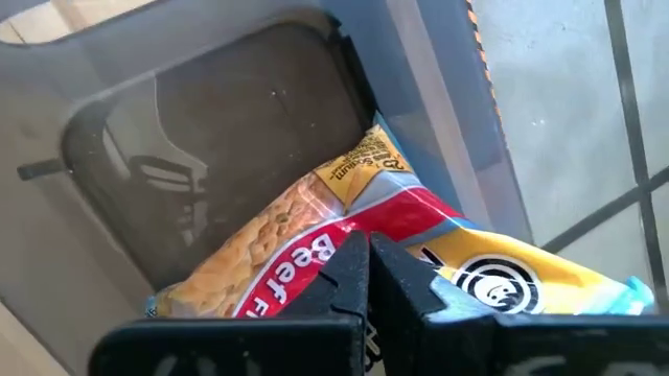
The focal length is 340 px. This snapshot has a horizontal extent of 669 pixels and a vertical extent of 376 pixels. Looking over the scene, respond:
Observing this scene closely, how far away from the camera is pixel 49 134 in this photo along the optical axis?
0.130 metres

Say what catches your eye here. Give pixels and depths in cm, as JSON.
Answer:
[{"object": "red-and-yellow beef-flavour packet", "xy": [402, 216], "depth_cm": 10.7}]

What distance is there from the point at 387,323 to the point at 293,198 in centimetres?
5.7

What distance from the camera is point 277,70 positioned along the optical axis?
14.9 centimetres

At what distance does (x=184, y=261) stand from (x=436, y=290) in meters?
0.126

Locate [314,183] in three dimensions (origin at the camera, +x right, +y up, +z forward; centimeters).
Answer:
(-1.0, 0.2, 12.5)

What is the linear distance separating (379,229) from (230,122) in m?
0.083

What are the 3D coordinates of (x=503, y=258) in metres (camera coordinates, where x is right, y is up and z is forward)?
(0.045, -0.019, 0.094)

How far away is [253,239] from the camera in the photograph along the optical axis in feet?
0.394

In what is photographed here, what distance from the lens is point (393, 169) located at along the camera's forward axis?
11.8 centimetres

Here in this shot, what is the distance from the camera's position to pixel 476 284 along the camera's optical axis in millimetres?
91

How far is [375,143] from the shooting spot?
0.131 meters

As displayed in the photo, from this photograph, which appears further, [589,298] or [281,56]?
[281,56]

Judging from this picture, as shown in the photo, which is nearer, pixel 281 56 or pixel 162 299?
pixel 162 299

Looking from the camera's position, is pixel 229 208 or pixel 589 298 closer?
pixel 589 298

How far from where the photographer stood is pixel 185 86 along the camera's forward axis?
0.140 m

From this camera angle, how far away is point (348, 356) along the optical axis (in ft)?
0.119

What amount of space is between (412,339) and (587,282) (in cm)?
5.5
